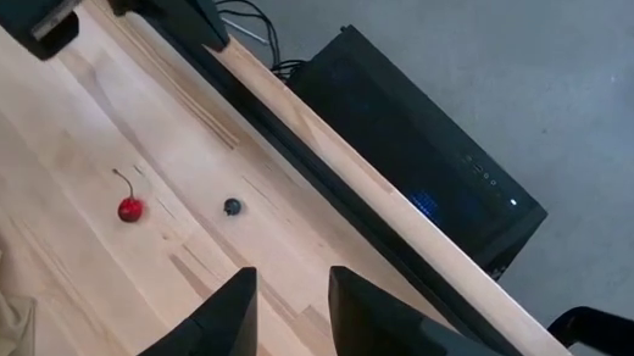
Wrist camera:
Lateral shift needed to align the end effector with the small cherry located at (132,206)? Left 5.2 inches.
What is the remaining forward travel for the fingers to reach the small cherry located at (132,206)? 10.1 inches.
